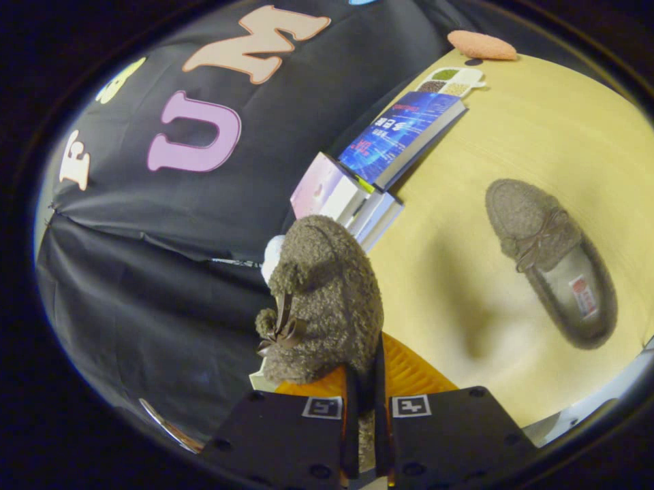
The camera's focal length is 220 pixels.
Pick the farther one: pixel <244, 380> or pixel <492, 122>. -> pixel <244, 380>
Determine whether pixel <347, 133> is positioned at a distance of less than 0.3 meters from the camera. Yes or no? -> No.
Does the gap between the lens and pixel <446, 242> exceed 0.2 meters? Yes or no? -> Yes.
